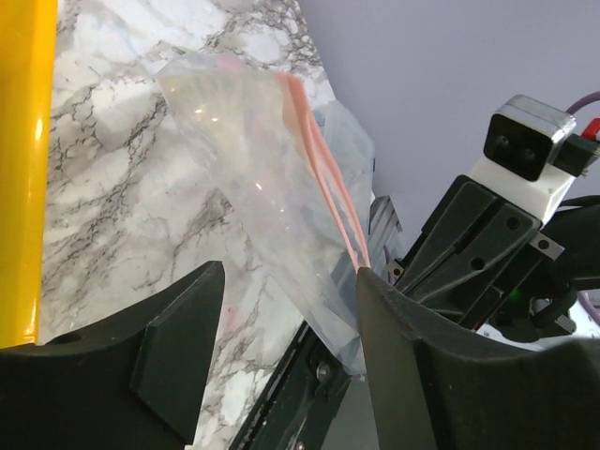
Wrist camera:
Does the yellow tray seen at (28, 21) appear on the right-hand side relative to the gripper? No
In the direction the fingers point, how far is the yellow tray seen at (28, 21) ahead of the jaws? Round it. Roughly 16 centimetres.
